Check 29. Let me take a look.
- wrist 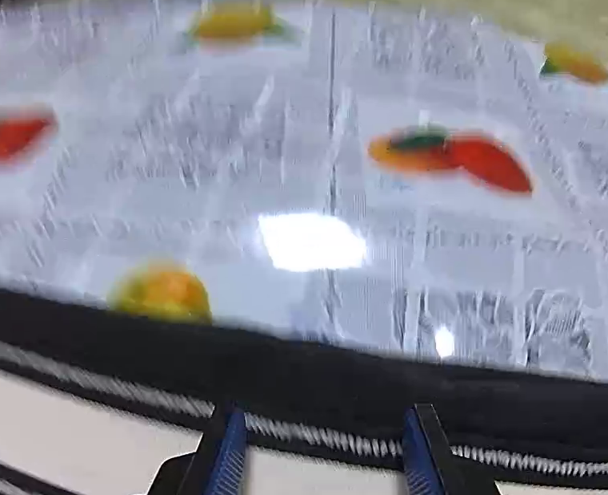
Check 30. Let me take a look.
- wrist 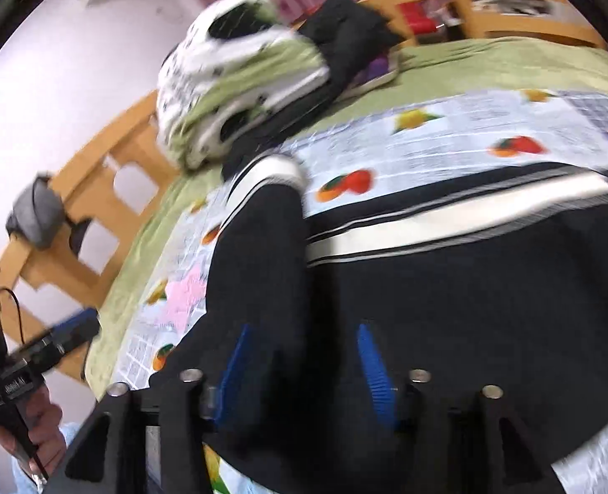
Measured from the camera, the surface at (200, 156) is 28 in away.
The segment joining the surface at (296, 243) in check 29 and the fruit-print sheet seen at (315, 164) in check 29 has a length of 2 in.
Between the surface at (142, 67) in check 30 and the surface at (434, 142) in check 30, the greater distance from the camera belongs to the surface at (142, 67) in check 30.
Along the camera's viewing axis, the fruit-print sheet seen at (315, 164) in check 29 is 9 in out.
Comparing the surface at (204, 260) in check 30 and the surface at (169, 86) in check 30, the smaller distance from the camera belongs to the surface at (204, 260) in check 30.
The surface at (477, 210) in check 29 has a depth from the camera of 8 in.
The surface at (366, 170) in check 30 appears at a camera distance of 13 in.
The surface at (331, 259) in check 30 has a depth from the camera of 10 in.
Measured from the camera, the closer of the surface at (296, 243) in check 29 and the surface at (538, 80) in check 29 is the surface at (296, 243) in check 29.
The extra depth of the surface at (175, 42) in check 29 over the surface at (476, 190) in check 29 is 3 in.
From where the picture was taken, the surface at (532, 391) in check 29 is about 5 in away.
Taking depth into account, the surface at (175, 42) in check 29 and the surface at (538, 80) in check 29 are 9 in apart.
